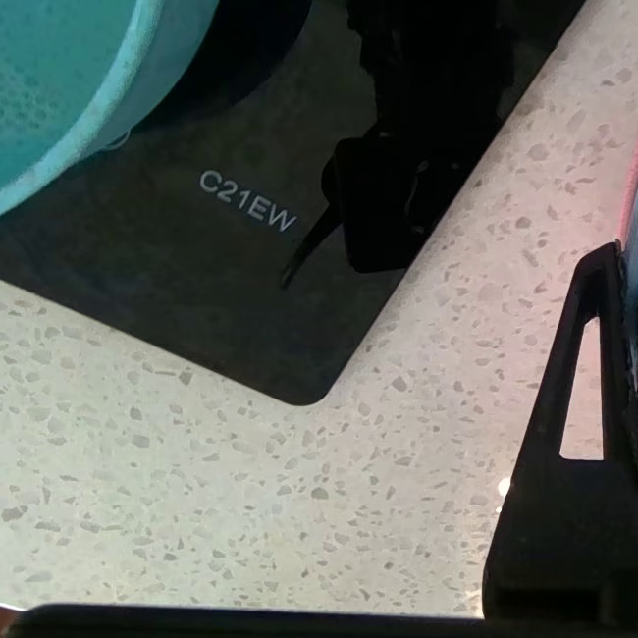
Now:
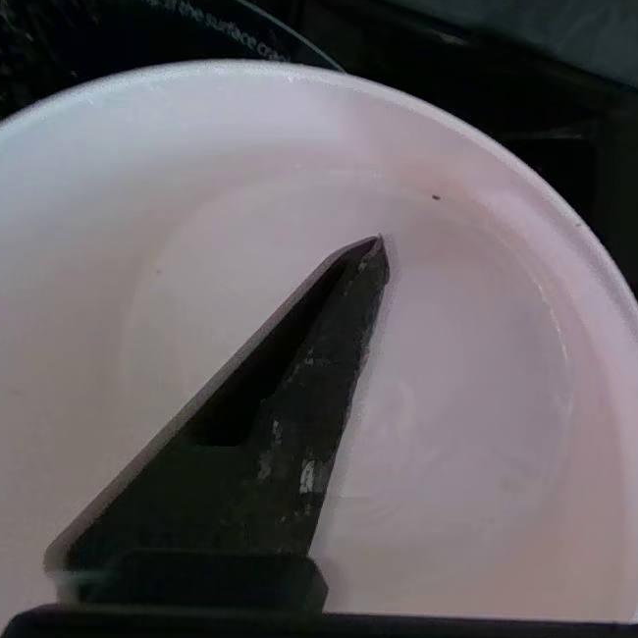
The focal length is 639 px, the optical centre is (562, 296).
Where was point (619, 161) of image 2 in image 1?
out of view
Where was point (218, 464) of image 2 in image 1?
on the gripper
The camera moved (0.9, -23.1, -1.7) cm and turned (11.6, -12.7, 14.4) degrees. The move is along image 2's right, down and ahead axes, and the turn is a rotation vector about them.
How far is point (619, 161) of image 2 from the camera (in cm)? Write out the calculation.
In image 1: out of view, so can't triangulate
Depth ≈ 15.0 cm
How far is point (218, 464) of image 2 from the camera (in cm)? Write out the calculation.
In image 1: it moves with the camera, so can't triangulate
Depth ≈ 7.0 cm
